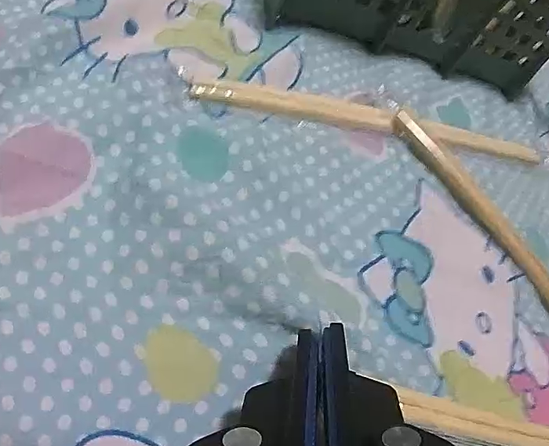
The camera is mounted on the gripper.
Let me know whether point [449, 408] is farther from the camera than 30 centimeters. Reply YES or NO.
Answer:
NO.
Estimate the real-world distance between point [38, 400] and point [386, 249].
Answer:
11.9 centimeters.
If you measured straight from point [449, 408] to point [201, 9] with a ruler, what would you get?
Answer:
18.3 centimeters.
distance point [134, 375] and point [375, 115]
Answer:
14.1 centimeters.
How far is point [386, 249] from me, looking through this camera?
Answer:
16.3 centimeters.
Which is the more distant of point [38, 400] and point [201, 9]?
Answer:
Point [201, 9].
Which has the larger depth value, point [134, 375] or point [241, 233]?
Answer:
Point [241, 233].
